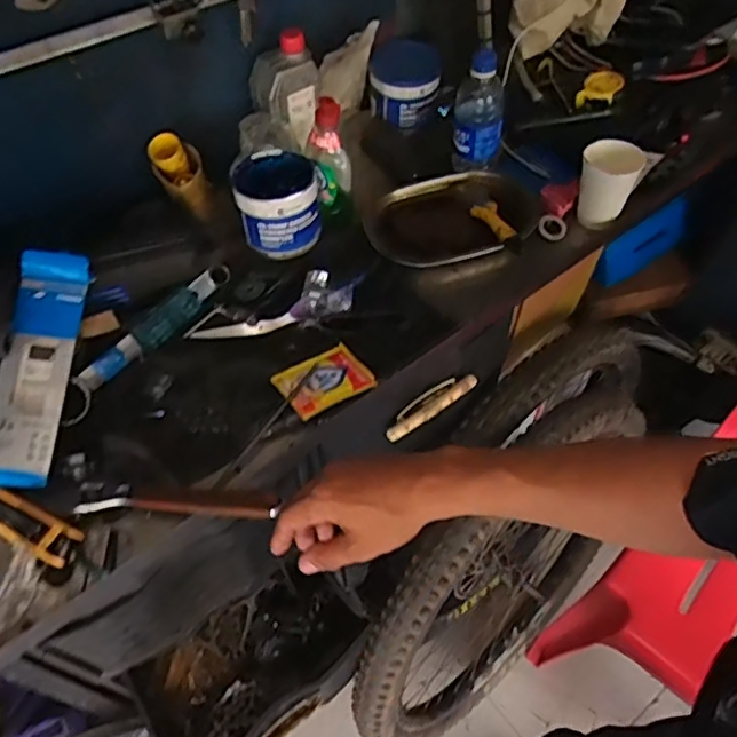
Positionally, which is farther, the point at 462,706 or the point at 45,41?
the point at 462,706

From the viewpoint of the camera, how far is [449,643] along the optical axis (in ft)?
3.924

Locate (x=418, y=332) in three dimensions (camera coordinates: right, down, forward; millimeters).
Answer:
(56, -40, 735)

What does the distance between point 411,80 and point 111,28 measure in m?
0.411

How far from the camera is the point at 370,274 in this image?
30.69 inches

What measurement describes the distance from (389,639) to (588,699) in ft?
2.219

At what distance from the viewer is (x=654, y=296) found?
1215 mm

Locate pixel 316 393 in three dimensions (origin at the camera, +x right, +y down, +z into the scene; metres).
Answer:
(-0.054, 0.026, 0.677)

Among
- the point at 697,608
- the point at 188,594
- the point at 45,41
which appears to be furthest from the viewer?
the point at 697,608

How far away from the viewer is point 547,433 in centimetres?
85.8

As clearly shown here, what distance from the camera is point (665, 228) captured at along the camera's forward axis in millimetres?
1261

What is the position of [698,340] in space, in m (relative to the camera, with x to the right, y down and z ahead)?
(0.683, -0.058, 1.367)

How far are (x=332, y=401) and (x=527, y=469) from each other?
0.250 m

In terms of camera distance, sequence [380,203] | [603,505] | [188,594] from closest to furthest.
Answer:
[603,505], [188,594], [380,203]

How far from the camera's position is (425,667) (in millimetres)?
1299

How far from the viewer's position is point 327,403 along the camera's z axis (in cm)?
66.4

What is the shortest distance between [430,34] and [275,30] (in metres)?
0.255

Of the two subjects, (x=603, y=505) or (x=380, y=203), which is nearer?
(x=603, y=505)

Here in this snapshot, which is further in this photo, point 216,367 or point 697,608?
point 697,608

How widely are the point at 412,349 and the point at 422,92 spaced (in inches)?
15.95

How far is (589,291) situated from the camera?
3.909ft

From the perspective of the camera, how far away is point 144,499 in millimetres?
613

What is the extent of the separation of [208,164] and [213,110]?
2.69 inches
